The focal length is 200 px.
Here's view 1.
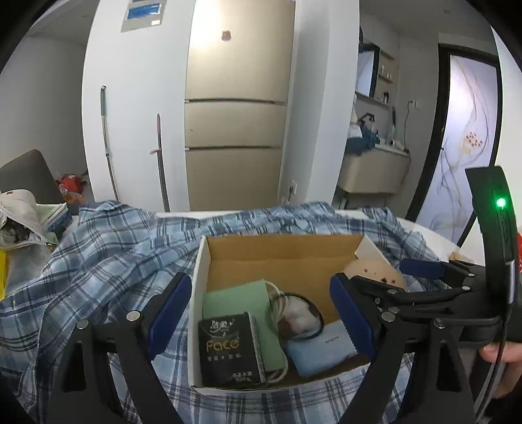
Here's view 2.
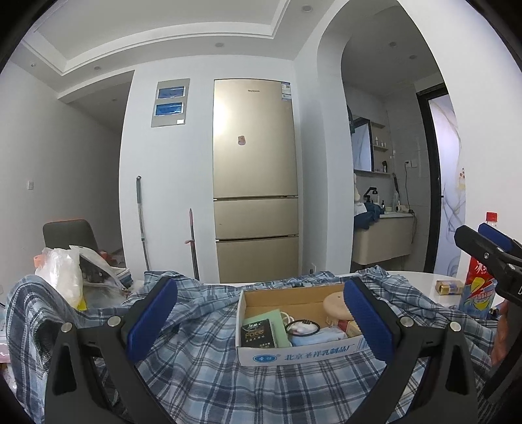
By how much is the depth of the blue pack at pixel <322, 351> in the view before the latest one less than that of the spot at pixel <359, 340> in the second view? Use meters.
0.084 metres.
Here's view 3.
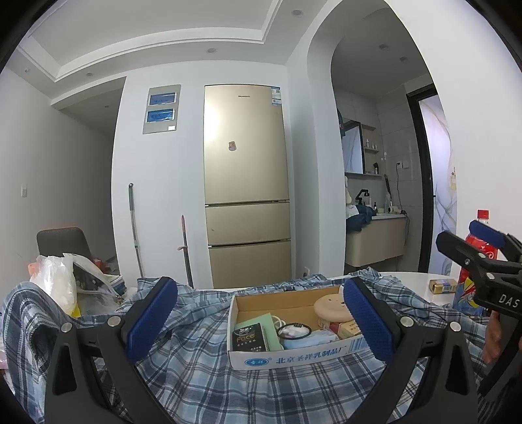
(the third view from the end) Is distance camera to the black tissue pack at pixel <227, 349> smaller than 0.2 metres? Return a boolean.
True
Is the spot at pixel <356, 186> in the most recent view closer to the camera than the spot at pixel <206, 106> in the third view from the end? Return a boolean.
False
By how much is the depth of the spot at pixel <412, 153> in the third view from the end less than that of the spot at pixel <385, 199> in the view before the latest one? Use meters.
0.459 metres.
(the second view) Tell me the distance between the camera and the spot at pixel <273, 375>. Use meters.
Approximately 0.206 metres.
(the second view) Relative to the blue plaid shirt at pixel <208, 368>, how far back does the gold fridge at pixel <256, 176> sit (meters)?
Approximately 0.980 metres.
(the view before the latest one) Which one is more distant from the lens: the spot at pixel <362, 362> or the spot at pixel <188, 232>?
The spot at pixel <188, 232>.
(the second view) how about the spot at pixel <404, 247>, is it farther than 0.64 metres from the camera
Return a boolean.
True
